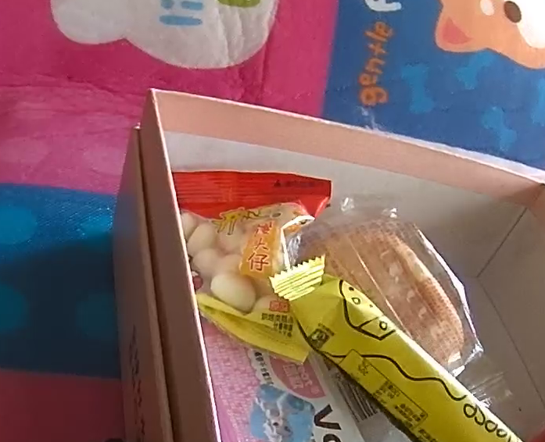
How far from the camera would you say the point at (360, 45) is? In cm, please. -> I'd say 35.2 cm.
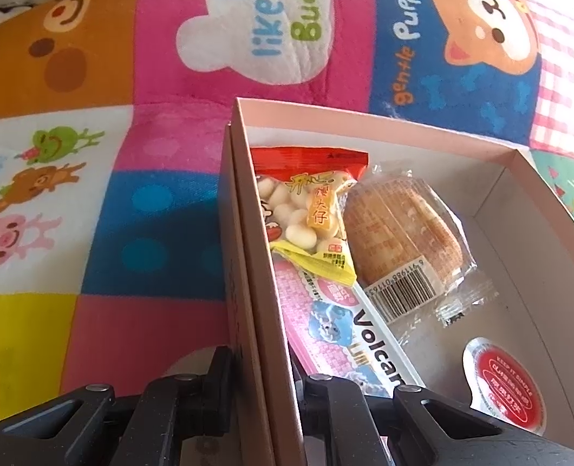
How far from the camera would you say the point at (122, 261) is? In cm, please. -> I'd say 19.0 cm.
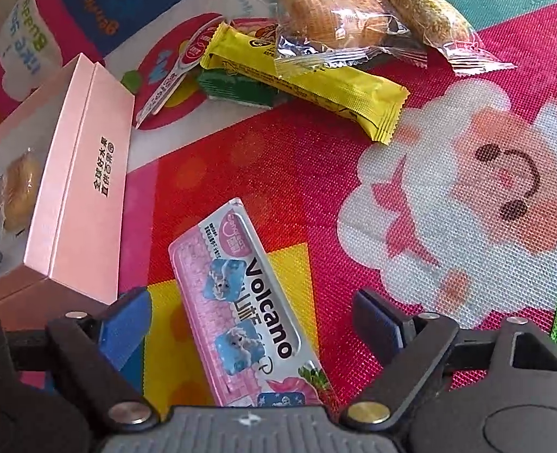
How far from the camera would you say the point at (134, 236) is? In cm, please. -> I'd say 25.2 cm.
